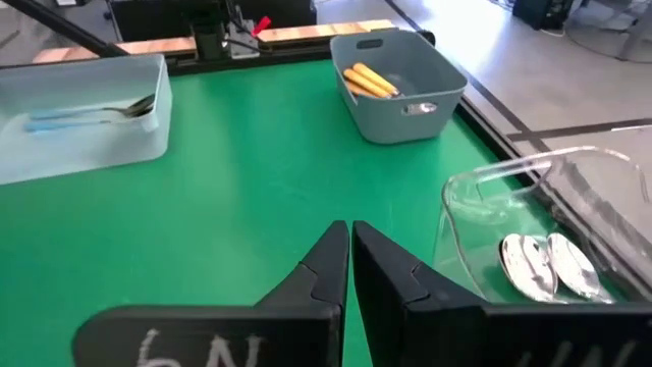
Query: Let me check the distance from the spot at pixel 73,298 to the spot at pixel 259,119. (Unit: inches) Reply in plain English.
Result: That's roughly 12.2 inches.
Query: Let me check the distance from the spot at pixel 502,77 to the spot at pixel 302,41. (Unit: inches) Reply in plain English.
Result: That's roughly 83.1 inches.
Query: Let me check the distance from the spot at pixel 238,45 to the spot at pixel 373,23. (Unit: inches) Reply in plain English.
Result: That's roughly 13.0 inches.
